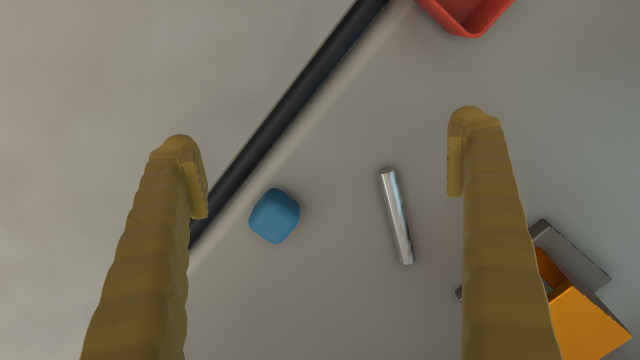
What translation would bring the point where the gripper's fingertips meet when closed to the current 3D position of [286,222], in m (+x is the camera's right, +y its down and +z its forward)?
(-0.032, 0.055, 0.124)

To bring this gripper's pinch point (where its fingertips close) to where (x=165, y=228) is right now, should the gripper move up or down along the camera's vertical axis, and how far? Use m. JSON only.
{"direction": "down", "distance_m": 0.033}

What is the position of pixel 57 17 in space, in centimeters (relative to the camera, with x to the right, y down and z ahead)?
(-75.6, -46.8, 113.0)

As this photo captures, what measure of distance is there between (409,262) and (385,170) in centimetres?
10.2

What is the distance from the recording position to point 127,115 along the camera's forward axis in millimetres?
1239

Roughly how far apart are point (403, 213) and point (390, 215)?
0.01 m

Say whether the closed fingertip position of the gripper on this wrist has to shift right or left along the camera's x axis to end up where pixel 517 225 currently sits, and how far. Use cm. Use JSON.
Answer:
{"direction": "right", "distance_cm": 5.7}

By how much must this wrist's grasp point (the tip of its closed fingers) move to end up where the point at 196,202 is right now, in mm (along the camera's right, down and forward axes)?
(-66, 28, -31)

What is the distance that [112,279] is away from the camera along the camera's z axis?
0.365ft

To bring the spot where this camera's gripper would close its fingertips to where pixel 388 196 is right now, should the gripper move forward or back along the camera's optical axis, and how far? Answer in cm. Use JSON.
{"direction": "forward", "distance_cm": 13.8}

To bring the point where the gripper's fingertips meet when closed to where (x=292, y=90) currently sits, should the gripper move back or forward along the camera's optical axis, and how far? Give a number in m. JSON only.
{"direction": "forward", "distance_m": 0.119}

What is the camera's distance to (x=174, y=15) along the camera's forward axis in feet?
3.67

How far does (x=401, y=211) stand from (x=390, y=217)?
1.3 cm

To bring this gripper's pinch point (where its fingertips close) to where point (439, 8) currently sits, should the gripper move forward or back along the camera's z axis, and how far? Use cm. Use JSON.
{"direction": "forward", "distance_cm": 3.6}

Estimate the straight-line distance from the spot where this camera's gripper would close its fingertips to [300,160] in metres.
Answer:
0.14

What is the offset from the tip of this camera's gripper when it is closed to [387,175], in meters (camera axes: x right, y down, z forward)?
(0.060, 0.012, 0.128)

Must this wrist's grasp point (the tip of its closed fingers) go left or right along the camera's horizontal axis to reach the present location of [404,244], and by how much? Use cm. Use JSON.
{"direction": "right", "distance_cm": 8.2}

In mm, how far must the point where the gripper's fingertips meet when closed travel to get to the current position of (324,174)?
147

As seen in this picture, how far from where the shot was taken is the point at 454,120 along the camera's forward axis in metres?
0.21

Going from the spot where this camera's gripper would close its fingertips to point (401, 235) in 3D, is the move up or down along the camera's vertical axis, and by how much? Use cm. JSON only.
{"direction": "down", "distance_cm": 7.1}
